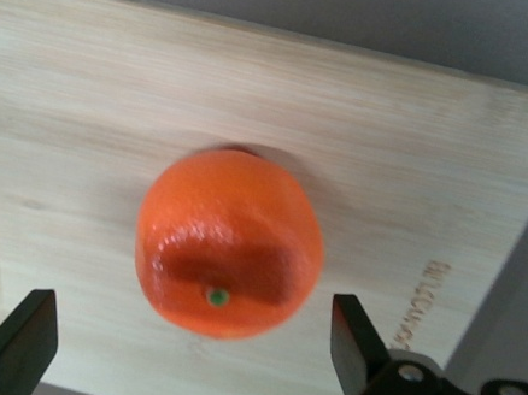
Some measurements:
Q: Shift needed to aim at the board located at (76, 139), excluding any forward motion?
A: Centering the claw on the board located at (76, 139) means moving it 2.3 inches to the left and 2.3 inches up.
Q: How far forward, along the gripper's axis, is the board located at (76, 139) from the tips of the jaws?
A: Moving straight along its axis, the tool tip reaches the level of the board located at (76, 139) after 2.2 inches.
